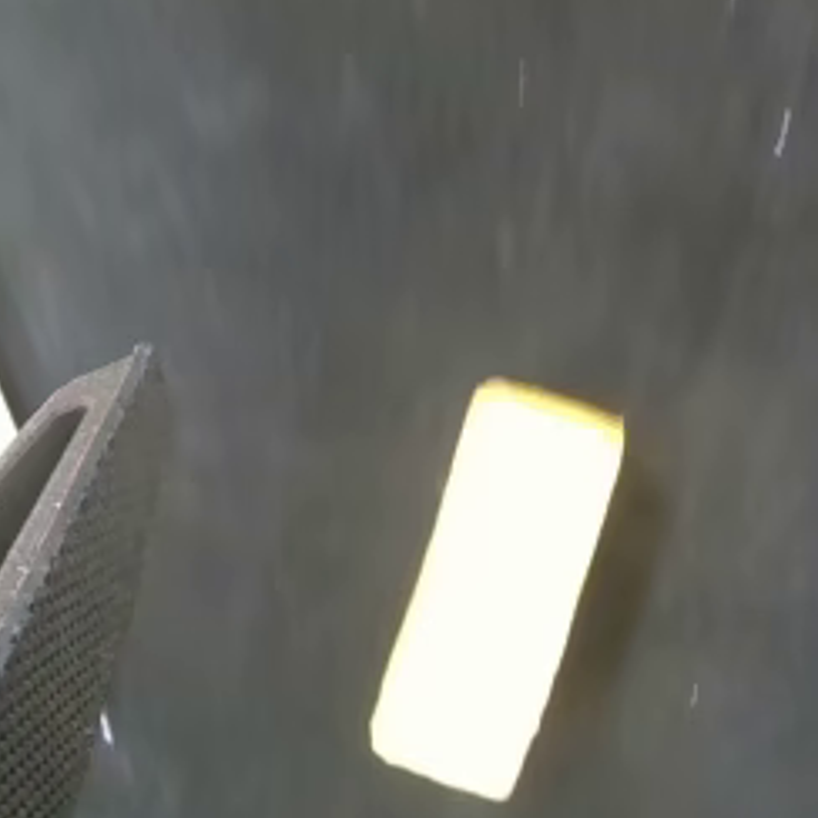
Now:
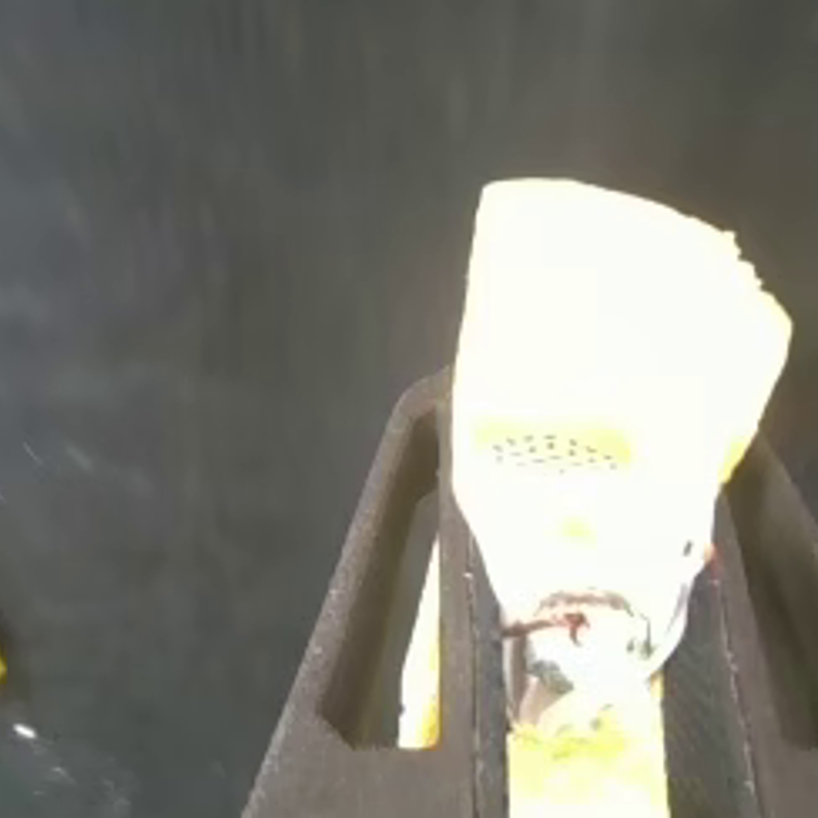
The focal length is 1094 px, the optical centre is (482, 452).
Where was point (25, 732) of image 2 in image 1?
[101, 741]
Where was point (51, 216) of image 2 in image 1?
[196, 317]
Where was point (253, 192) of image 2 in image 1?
[347, 310]
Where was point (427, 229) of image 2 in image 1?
[474, 347]
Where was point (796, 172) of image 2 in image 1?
[755, 323]
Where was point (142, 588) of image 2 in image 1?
[218, 620]
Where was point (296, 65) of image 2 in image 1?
[390, 221]
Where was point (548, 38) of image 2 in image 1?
[574, 214]
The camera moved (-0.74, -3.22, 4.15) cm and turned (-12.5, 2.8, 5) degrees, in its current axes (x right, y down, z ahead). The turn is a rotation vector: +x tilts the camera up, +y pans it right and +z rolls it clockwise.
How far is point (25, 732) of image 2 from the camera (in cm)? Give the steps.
Same point in image 1: (101, 741)
Lens distortion: small
Corrected for the turn = (101, 741) rotated by (12.5, -2.8, -5) degrees = (71, 532)
Disparity in y = 532 - 732 = -200 px
Pixels from centre = 532 - 452 = 80 px
Depth = (focal length * move down - pixels from centre * move ahead) / disparity = (1094 * (-3.22) - 80 * 4.15) / (-200) = (-3522.68 - 332) / (-200) = -3854.68 / (-200) = 19.3 cm
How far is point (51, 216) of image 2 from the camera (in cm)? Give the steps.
Same point in image 1: (196, 317)
Lens distortion: small
Corrected for the turn = (196, 317) rotated by (12.5, -2.8, -5) degrees = (99, 90)
Disparity in y = 90 - 216 = -126 px
Pixels from centre = 90 - 452 = -362 px
Depth = (focal length * move down - pixels from centre * move ahead) / disparity = (1094 * (-3.22) - (-362) * 4.15) / (-126) = (-3522.68 - (-1502.3)) / (-126) = -2020.38 / (-126) = 16.0 cm
